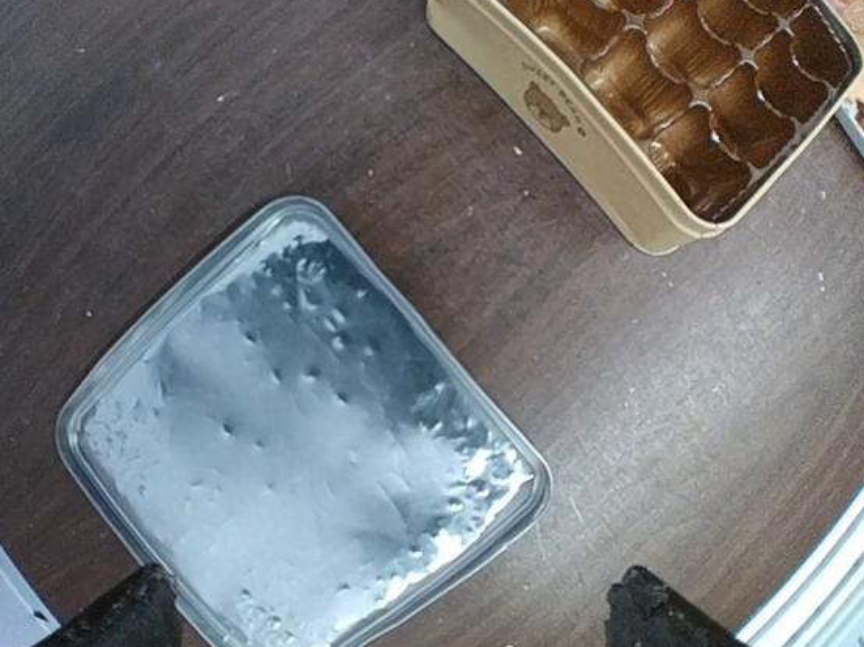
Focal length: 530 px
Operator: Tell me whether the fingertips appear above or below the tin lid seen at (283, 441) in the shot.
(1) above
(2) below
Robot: 2
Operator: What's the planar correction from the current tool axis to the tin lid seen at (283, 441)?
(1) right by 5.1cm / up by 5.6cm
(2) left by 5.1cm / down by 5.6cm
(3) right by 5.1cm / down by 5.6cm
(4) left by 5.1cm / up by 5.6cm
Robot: 2
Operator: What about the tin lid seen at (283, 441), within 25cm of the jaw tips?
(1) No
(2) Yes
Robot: 2
